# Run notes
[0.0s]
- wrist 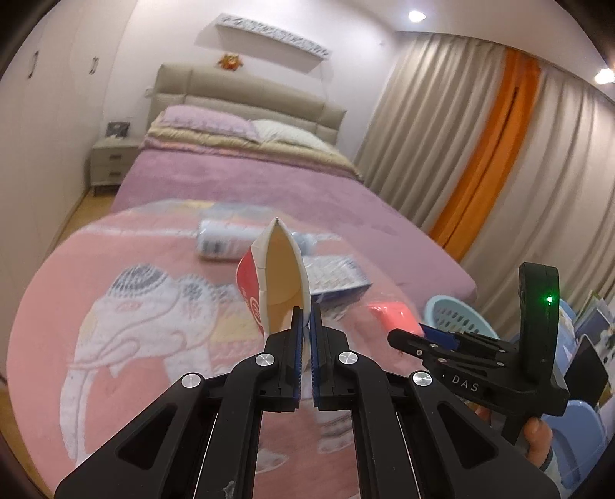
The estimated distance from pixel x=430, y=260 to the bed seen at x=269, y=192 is 34.6 inches.
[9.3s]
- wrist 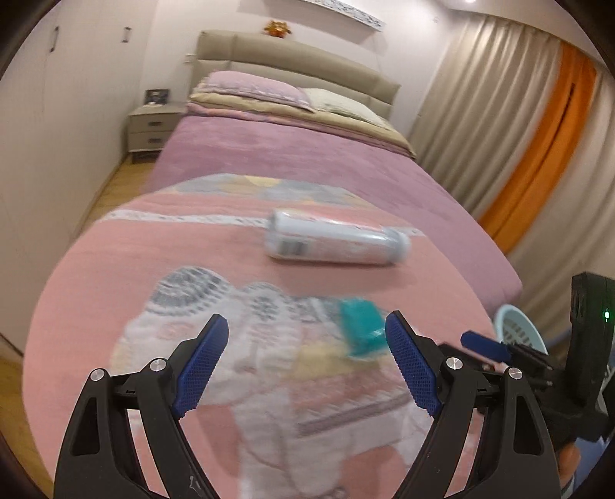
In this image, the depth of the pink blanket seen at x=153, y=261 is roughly 7.2 inches.
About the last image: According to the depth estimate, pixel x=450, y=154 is 72.0 inches from the camera.
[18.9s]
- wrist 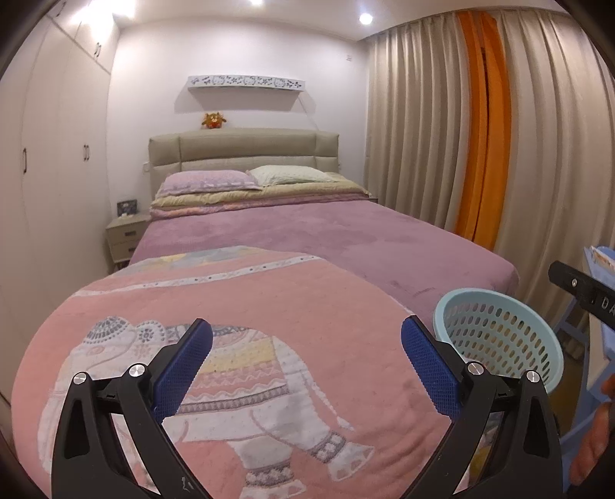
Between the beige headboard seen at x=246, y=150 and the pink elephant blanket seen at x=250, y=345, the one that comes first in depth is the pink elephant blanket.
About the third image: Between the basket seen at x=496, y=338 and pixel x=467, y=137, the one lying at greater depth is pixel x=467, y=137.
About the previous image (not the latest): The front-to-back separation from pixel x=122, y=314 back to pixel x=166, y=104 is 49.4 inches.
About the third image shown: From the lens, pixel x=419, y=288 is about 27.5 inches away.
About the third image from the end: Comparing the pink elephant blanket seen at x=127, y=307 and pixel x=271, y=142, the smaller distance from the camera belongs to the pink elephant blanket seen at x=127, y=307.
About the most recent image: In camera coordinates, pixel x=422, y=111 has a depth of 66.7 inches.
